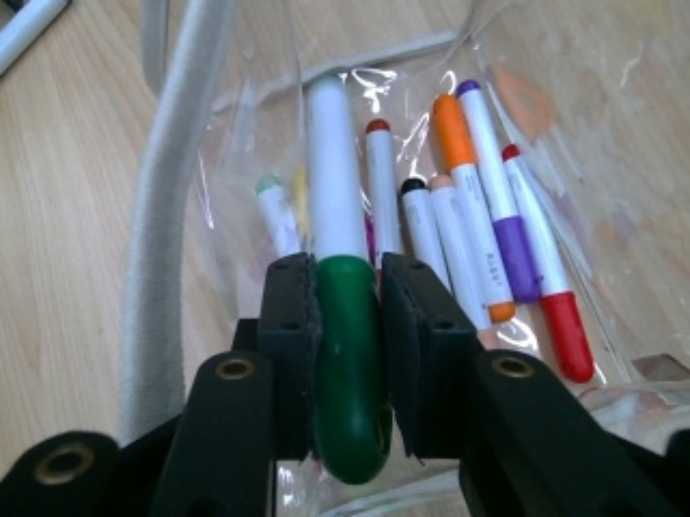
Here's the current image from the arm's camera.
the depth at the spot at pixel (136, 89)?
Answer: 11.0 in
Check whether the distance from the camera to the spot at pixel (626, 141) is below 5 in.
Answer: no
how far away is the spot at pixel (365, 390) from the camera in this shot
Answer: 3.7 in
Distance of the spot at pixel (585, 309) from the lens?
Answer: 10.8 in
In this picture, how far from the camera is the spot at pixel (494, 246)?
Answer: 10.3 in
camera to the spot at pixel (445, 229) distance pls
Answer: 10.3 in
